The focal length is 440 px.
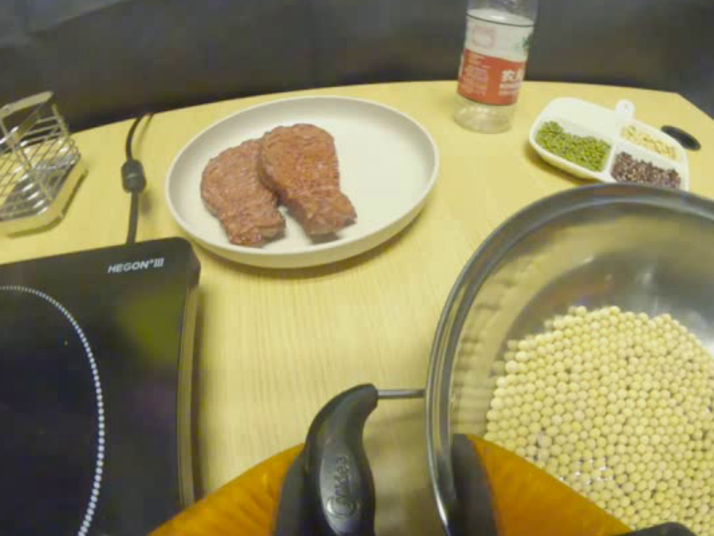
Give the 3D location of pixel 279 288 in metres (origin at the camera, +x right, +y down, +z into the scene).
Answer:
(-0.048, 0.015, 0.260)

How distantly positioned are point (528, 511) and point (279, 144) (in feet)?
1.006

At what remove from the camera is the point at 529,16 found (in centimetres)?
28.0

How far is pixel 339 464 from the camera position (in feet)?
0.381

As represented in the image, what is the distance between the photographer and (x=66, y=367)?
0.164 meters

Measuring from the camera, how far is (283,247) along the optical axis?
283mm

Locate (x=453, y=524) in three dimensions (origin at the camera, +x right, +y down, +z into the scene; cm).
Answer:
(2.7, 8.4, 10.1)

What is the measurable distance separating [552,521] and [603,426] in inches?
5.00

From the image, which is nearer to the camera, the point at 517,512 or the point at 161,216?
the point at 517,512

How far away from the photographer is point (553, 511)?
8.6 centimetres

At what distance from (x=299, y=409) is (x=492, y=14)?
14.03 inches

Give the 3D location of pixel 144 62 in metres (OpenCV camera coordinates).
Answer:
(-0.239, -0.254, 0.379)

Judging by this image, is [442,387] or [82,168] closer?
[442,387]

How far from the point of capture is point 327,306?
0.251m

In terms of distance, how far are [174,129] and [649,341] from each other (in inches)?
18.48

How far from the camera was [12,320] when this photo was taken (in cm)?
17.8

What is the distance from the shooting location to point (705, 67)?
439 millimetres

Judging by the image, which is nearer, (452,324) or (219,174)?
(452,324)

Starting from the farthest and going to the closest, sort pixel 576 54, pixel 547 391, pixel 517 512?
pixel 576 54 → pixel 547 391 → pixel 517 512

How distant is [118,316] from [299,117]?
0.267m

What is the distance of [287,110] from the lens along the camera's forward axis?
367 millimetres

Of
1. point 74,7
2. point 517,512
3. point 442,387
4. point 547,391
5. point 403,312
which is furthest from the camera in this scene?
point 74,7

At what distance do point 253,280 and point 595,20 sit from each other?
0.534 meters
